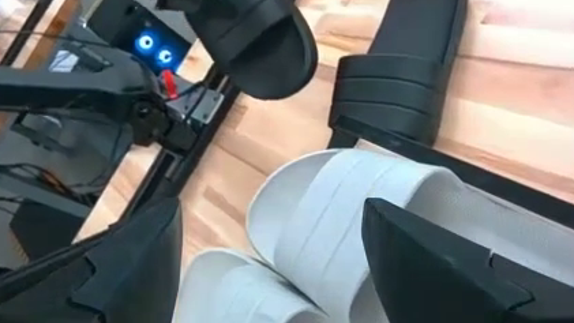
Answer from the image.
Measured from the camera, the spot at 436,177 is 24.4 cm away.
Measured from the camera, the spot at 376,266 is 10.3 cm away.
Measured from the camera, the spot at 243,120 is 64.2 cm away.
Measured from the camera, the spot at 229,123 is 65.7 cm away.
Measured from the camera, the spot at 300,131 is 57.3 cm away.
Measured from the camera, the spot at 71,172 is 246.6 cm away.
